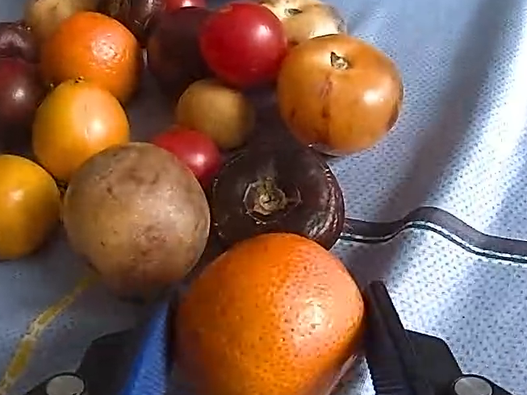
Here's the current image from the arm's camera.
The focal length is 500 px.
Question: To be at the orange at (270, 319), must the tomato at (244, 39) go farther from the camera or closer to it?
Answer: Closer.

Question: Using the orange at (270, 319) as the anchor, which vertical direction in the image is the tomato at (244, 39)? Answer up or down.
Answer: Up.

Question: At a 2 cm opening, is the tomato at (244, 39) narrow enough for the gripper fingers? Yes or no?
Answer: No.

